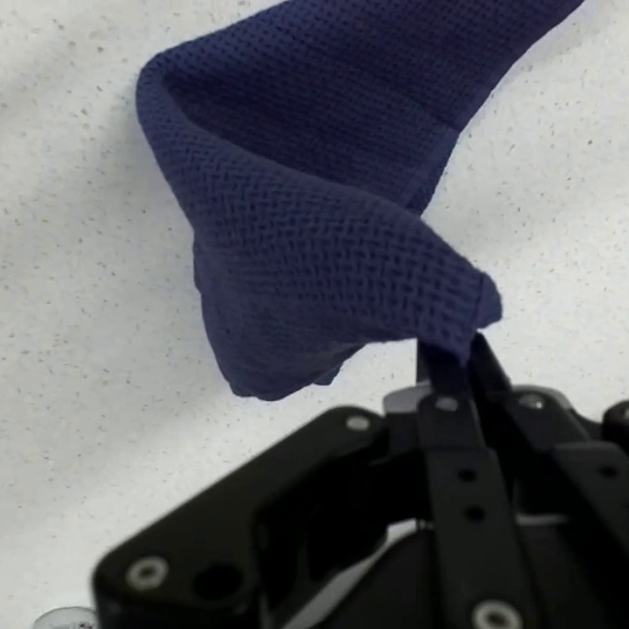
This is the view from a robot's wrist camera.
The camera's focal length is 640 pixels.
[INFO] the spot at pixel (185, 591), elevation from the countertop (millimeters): 267
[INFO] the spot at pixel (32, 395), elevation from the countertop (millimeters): 0
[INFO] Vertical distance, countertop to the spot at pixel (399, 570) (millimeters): 267
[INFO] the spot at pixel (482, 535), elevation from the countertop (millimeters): 268
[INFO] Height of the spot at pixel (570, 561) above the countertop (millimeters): 270
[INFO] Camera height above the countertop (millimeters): 313
